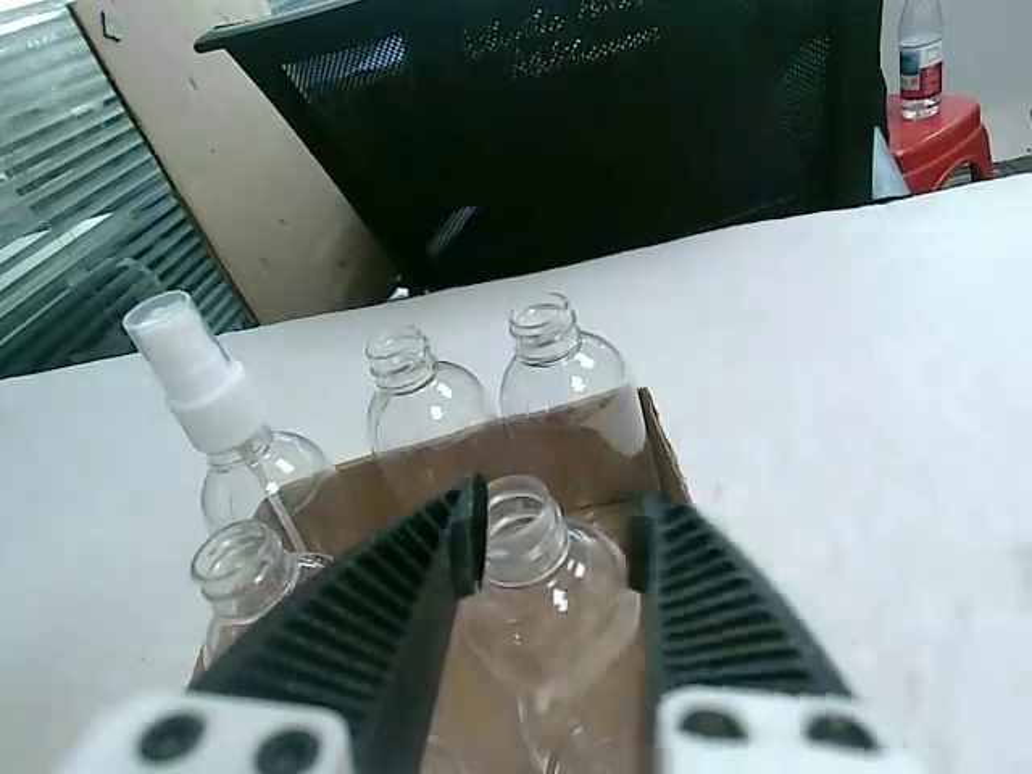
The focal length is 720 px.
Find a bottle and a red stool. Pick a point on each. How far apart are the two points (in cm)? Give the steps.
Bottle: pixel (926, 100), depth: about 147.1 cm
Red stool: pixel (937, 145), depth: about 143.1 cm
Difference across the image: about 10.5 cm
Depth difference = 147.1 - 143.1 = 4.0 cm
Distance = sqrt(difference across the image^2 + depth difference^2) = sqrt(10.5^2 + 4.0^2) = 11.2 cm
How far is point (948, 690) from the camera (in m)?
0.221
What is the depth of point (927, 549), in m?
0.260
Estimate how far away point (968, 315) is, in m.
0.353
